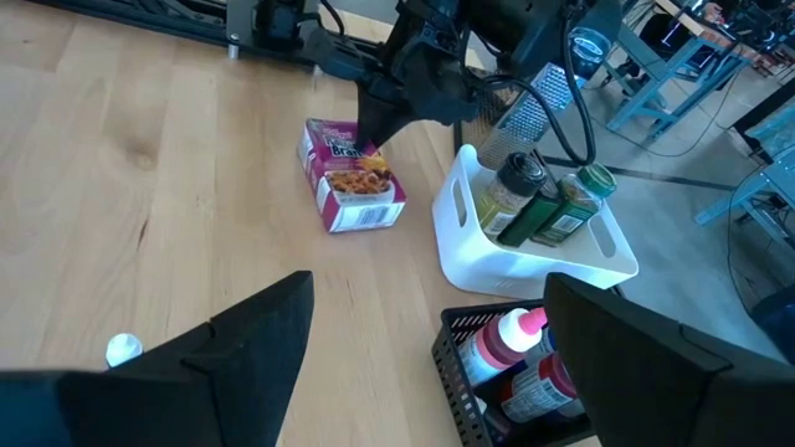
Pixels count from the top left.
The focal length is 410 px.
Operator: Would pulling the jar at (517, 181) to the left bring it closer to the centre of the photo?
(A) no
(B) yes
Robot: B
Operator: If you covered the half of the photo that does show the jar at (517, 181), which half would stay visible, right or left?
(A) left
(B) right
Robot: A
